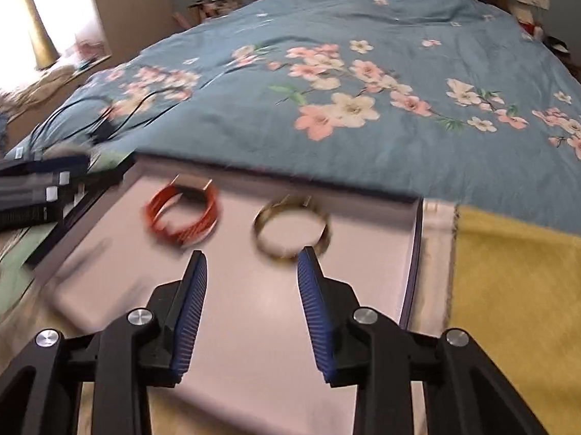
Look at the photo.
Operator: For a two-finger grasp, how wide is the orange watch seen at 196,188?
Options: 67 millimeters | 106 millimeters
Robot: 67 millimeters
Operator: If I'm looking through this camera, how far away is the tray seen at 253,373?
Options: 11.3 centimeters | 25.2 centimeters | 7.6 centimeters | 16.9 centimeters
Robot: 16.9 centimeters
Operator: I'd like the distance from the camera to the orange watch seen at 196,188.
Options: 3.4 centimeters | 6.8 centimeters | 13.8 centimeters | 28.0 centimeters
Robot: 28.0 centimeters
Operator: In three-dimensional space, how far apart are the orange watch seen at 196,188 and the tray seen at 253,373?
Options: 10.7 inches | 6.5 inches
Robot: 6.5 inches
